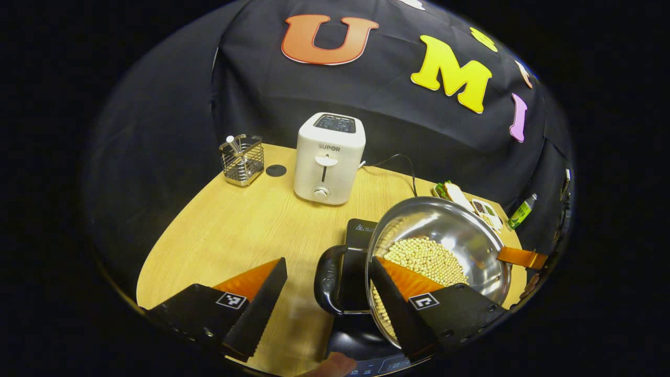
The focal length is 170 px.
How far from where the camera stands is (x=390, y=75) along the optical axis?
38.8cm

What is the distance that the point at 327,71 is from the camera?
1.286 feet

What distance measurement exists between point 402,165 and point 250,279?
0.614 m

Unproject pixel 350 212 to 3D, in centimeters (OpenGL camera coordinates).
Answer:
(3.5, -5.1, -34.5)

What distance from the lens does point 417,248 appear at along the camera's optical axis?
218 mm

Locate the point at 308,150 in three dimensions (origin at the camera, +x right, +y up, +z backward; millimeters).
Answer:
(-41, 75, -262)

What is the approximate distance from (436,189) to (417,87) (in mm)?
396

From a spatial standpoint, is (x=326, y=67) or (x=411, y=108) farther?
(x=411, y=108)

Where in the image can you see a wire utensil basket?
(242, 159)

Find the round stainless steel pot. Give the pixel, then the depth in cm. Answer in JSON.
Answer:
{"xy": [460, 235], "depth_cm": 22.4}

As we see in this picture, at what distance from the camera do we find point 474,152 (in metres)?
0.492

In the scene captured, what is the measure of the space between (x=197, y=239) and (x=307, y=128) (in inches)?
11.69

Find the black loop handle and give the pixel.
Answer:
[327, 277]

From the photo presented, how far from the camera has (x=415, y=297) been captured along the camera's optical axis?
0.238 ft

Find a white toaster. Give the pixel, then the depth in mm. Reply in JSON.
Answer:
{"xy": [328, 157], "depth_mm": 264}

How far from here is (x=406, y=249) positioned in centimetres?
21.3

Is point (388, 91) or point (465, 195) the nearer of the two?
point (388, 91)

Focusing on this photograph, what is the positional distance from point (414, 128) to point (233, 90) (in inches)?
26.05

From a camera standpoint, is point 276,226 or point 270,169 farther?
point 270,169

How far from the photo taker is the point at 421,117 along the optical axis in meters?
0.470

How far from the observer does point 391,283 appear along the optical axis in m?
0.100
